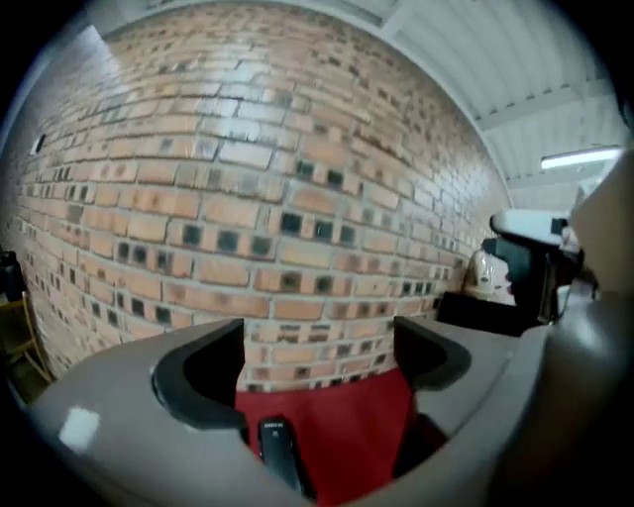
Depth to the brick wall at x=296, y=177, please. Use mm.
It's 324 millimetres away.

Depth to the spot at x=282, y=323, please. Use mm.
It's 334 millimetres away.

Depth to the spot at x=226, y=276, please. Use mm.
It's 284 millimetres away.

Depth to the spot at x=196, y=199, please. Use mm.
It's 251 millimetres away.

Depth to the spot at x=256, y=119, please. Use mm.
It's 277 millimetres away.

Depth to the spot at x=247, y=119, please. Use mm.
It's 269 millimetres away.

